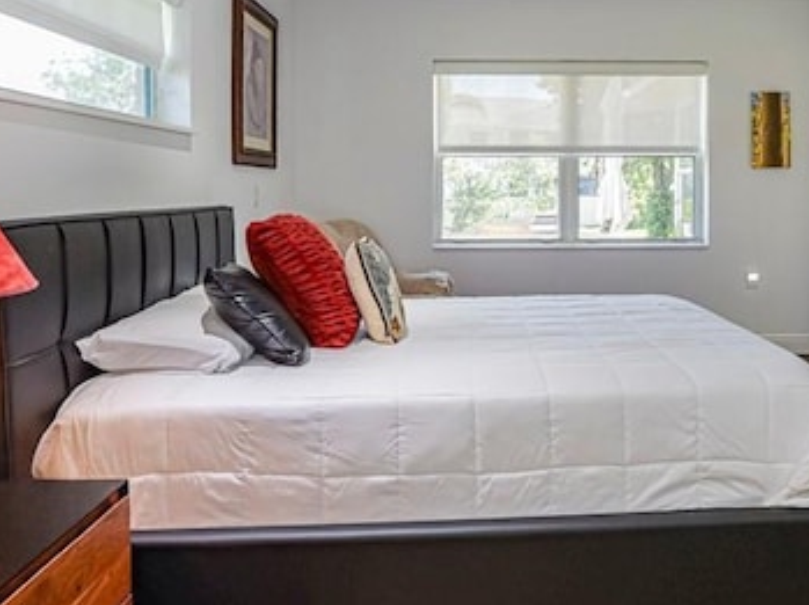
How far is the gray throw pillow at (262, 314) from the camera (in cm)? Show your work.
Edges: (212, 267), (299, 366)
Physical size ≈ 37.1 cm
Size in pixels = sqrt((299 - 212)^2 + (366 - 267)^2) = 132 px
Focal length ≈ 780 px
Distance from the camera = focal length * physical size / size in pixels = 780 * 37.1 / 132 = 219.2 cm
